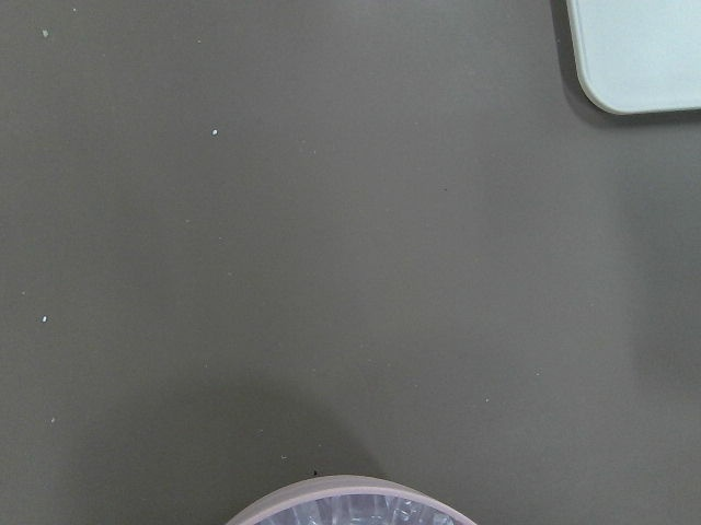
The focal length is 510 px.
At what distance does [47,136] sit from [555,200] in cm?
33.9

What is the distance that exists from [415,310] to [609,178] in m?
0.178

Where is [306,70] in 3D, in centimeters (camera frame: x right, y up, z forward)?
(-3.0, 13.1, 34.1)

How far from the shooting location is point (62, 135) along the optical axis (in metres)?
0.312

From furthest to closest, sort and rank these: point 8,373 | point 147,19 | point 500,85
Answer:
point 500,85
point 147,19
point 8,373

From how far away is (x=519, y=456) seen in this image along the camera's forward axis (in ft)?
1.155

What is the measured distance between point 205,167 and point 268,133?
0.153ft

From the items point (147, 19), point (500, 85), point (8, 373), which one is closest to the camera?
point (8, 373)

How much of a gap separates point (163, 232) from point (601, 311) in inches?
12.12

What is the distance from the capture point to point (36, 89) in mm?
311

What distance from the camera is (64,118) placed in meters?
0.313

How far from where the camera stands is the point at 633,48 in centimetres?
38.5

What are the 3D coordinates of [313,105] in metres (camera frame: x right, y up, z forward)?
(-0.025, 0.107, 0.340)

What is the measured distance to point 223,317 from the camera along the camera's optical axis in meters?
0.323

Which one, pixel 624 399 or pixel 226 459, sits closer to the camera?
pixel 226 459

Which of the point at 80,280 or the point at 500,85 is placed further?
the point at 500,85

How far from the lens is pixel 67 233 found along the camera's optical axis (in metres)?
0.310

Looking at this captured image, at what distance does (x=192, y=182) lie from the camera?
1.063ft

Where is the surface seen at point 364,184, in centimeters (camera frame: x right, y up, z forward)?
(0.9, 5.5, 34.3)

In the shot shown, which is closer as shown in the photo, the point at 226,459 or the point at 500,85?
the point at 226,459

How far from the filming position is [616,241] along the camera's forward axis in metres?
0.374

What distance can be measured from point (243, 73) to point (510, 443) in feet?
1.010

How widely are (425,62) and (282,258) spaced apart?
17.0cm
